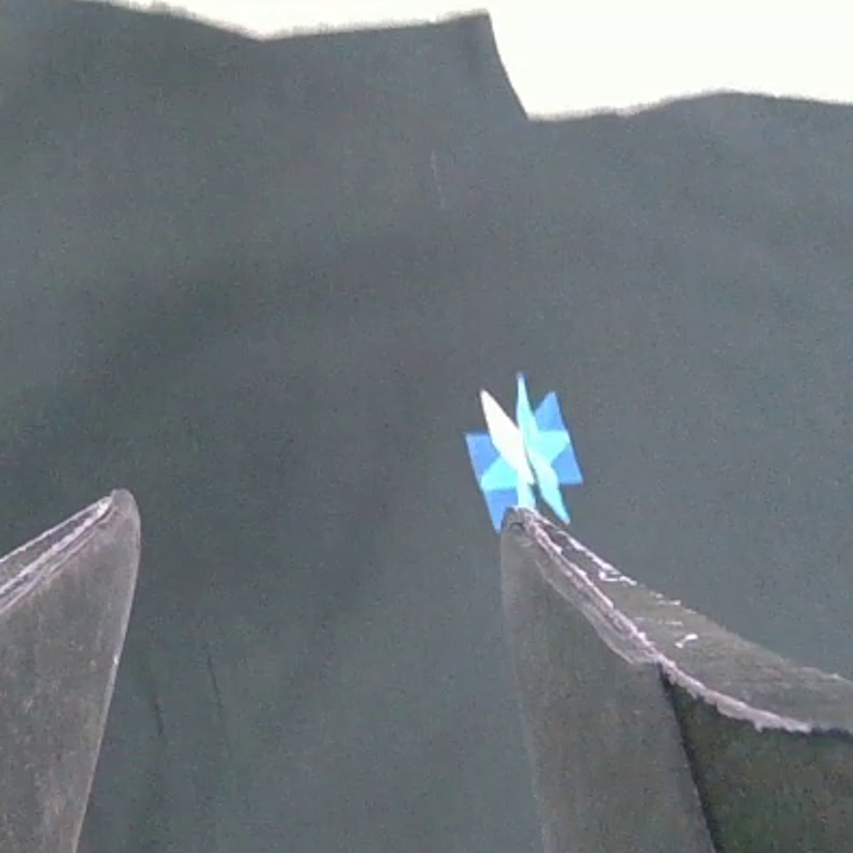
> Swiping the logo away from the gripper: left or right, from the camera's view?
Right.
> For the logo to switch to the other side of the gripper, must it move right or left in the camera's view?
Left.
